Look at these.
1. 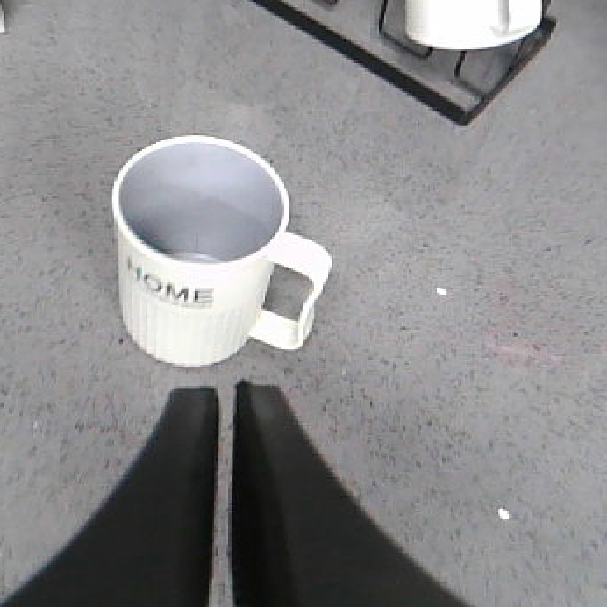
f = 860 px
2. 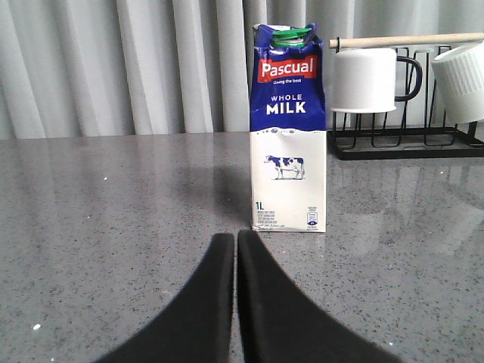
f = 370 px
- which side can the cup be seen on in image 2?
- Right.
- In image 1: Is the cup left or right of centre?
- Left.
